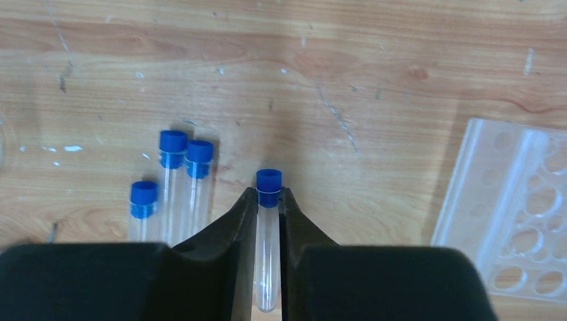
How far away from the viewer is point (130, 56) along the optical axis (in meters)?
0.135

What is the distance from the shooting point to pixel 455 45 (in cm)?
13.2

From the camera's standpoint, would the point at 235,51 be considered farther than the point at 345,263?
Yes

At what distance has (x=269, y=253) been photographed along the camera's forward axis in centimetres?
15.8

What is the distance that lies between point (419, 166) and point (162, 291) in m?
0.141

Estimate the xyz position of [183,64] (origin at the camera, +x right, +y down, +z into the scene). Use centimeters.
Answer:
(-4.6, -4.5, 13.6)

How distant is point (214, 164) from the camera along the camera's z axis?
5.86 inches

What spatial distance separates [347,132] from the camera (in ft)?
0.471

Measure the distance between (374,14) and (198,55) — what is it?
0.270 ft

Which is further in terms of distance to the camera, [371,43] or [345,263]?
[371,43]

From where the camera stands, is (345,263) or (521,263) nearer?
(345,263)

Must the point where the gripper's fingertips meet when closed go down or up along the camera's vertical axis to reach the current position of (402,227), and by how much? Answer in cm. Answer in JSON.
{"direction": "down", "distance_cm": 1.8}

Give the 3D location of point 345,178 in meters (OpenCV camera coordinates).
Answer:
(0.034, 0.010, 0.150)

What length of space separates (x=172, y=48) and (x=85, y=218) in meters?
0.106

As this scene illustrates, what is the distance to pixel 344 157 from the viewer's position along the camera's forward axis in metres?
0.147

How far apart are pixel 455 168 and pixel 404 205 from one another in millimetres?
32

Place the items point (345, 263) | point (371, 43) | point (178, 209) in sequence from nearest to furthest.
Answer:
point (345, 263) < point (371, 43) < point (178, 209)

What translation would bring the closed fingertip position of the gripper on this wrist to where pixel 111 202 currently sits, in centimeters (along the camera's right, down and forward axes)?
(-8.7, 0.4, 0.7)

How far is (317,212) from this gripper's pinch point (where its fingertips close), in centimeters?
2.8

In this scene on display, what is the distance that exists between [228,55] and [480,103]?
0.405 ft

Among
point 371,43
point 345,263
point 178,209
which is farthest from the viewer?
point 178,209

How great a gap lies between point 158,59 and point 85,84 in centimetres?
3.9

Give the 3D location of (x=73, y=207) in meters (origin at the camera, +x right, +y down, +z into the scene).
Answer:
(-0.114, 0.027, 0.157)

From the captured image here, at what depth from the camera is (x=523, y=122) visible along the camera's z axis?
0.141 metres

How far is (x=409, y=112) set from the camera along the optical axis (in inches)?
5.53

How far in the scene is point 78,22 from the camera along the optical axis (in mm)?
131

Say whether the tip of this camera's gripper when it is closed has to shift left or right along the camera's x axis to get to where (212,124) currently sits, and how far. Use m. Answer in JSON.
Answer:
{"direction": "left", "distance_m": 0.028}
